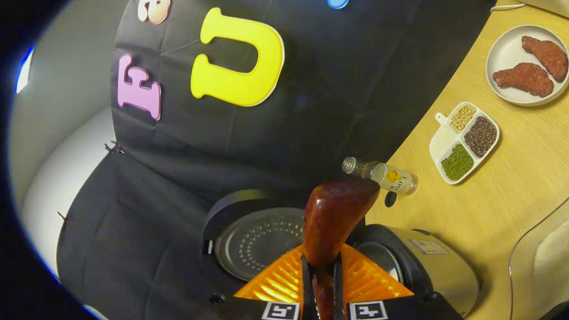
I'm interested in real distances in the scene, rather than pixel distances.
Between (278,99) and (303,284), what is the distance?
1.927 feet

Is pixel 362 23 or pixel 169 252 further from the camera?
pixel 169 252

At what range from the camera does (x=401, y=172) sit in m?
0.457

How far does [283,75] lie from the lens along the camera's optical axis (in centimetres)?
55.7

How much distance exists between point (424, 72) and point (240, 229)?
0.609 meters

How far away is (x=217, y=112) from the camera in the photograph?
27.18 inches

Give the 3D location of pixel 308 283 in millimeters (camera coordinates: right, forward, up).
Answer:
(9, 88, -71)

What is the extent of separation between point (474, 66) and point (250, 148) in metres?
0.766

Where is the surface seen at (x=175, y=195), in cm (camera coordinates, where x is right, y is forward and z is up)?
(-56.5, 94.9, -20.4)

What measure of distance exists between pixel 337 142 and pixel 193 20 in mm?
697

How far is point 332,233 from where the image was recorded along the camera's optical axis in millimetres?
93

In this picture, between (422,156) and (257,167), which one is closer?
(422,156)

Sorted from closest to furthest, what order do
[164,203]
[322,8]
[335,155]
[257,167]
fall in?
[322,8] < [335,155] < [257,167] < [164,203]

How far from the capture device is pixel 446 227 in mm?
305

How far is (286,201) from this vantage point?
0.275 metres

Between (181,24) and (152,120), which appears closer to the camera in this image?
(181,24)

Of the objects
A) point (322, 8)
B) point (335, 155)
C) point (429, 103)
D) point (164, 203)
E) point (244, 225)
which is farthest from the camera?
point (164, 203)

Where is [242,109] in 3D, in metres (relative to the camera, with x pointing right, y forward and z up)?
(-0.141, 0.656, 0.182)

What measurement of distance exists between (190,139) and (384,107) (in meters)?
0.732

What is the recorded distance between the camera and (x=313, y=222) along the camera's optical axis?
0.303ft

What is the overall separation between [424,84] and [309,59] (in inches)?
13.41

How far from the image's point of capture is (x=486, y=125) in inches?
10.08

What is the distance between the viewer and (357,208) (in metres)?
0.085
